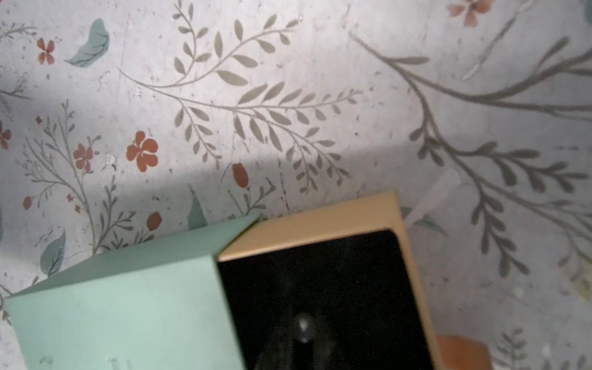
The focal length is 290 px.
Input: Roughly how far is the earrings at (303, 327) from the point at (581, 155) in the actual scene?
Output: Approximately 9.1cm
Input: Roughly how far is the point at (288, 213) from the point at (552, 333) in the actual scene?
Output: Approximately 9.1cm
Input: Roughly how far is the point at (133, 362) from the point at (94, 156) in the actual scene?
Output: Approximately 8.7cm
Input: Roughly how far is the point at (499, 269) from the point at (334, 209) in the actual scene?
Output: Approximately 5.5cm
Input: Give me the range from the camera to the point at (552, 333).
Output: Approximately 9.1cm
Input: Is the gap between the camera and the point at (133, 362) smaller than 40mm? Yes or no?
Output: No
